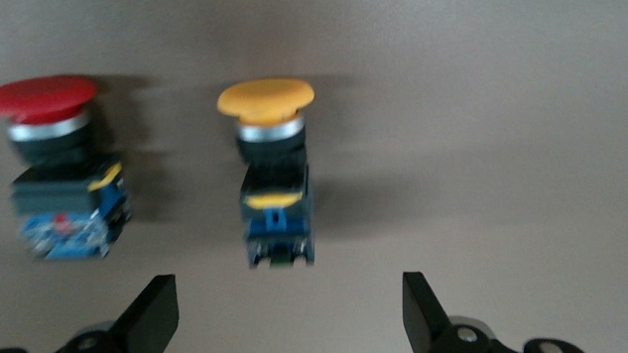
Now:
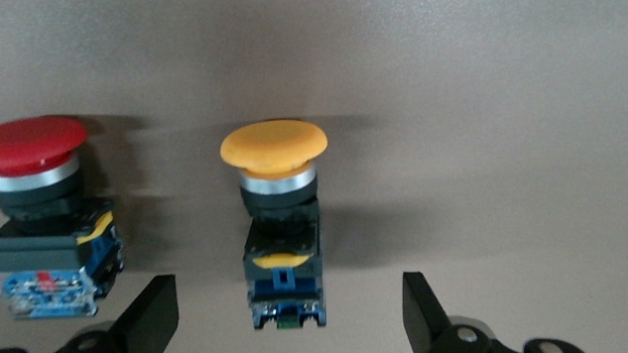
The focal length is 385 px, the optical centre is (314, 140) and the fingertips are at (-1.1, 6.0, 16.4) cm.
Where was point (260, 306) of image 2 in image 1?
[254, 245]
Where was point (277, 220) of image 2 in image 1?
[269, 165]
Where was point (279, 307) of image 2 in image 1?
[271, 245]
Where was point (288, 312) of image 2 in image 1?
[279, 250]
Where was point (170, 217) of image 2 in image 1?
[172, 170]
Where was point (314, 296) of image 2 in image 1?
[302, 234]
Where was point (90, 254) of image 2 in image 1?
[101, 201]
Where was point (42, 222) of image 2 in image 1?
[58, 169]
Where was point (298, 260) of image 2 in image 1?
[288, 200]
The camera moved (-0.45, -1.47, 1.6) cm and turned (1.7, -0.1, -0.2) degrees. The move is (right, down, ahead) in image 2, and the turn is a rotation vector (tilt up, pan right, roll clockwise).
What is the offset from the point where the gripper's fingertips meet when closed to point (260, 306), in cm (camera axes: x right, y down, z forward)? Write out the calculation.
Match in image 1: (254, 245)
Lens distortion: small
Without the rotation = (254, 245) rotated by (-1.7, 0.1, 0.2) degrees = (254, 257)
Shift in y = 257 − 306 = -49 px
Pixels from centre = 257 − 140 = 117 px
Depth = (focal length × move down − pixels from centre × move ahead) ÷ shift = (385 × (-1.47) − 117 × 1.6) ÷ (-49) = (-565.95 − 187.2) ÷ (-49) = -753.15 ÷ (-49) = 15.4 cm
Right of the camera = (x − centre x) × depth ÷ focal length = (260 − 314) × 15.4 ÷ 385 = -2.2 cm
Down from the camera = (y − centre y) × depth ÷ focal length = (306 − 140) × 15.4 ÷ 385 = 6.6 cm
From the fingertips = (right, down, depth) − fingertips = (-2.2, 6.6, 15.4) − (-1.1, 6.0, 16.4) = (-1.1, 0.6, -1.0) cm
Between the fingers? yes
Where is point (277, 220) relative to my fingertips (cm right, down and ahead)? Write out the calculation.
Match in image 1: (269, 165)
Lens distortion: small
Without the rotation = (269, 165) rotated by (-1.7, 0.1, 0.2) degrees = (269, 176)
Shift in y = 176 − 220 = -44 px
Pixels from centre = 176 − 140 = 36 px
Depth = (focal length × move down − pixels from centre × move ahead) ÷ shift = (385 × (-1.47) − 36 × 1.6) ÷ (-44) = (-565.95 − 57.6) ÷ (-44) = -623.55 ÷ (-44) = 14.2 cm
Right of the camera = (x − centre x) × depth ÷ focal length = (277 − 314) × 14.2 ÷ 385 = -1.4 cm
Down from the camera = (y − centre y) × depth ÷ focal length = (220 − 140) × 14.2 ÷ 385 = 3.0 cm
From the fingertips = (right, down, depth) − fingertips = (-1.4, 3.0, 14.2) − (-1.1, 6.0, 16.4) = (-0.3, -3.0, -2.2) cm
Between the fingers? no
